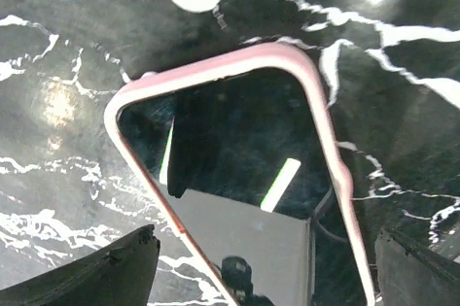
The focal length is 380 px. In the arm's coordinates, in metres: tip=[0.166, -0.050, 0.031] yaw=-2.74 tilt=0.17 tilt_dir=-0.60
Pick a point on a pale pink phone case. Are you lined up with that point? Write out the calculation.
Pale pink phone case: pixel (278, 55)
Spot straight below the gripper: (268, 211)
Offset right in the picture: about 0.003 m
Offset up in the picture: about 0.067 m
Picture right, in the arm's axes = (cos(yaw), sin(yaw)) = (cos(-2.74), sin(-2.74)) = (-0.920, -0.391)
Picture up, in the arm's axes = (-sin(yaw), cos(yaw)) = (0.391, -0.920)
Move = offset right * picture right + offset up * picture up = 0.003 * (-0.920, -0.391) + 0.067 * (0.391, -0.920) = (0.023, -0.063) m
New position = tip + move = (0.166, -0.050) + (0.023, -0.063) = (0.189, -0.113) m
Length of the move = sqrt(0.023^2 + (-0.063)^2) = 0.067 m
Lined up (within 0.02 m)? 0.067 >= 0.02, so no
